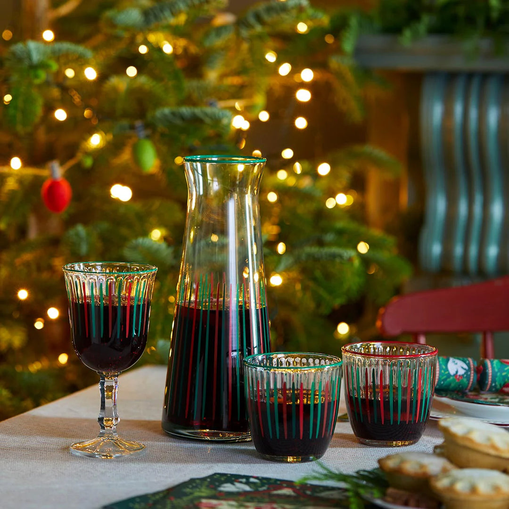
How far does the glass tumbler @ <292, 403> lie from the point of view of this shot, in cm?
91.6 cm.

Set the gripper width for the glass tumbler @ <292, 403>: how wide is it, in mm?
89 mm.

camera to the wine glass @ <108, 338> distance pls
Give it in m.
0.960 m.

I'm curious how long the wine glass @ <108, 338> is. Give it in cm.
16.6 cm.

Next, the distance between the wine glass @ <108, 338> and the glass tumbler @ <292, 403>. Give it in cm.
16.8 cm.

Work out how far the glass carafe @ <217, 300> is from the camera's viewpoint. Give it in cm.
99.7 cm.

